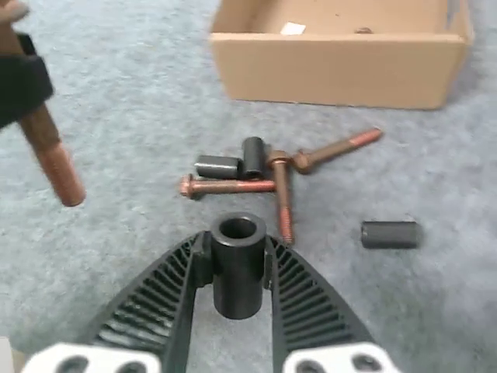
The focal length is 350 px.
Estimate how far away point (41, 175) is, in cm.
32.2
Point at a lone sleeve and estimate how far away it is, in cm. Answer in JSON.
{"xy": [388, 234], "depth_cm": 22.7}
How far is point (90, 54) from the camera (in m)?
0.411
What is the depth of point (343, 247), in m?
0.243
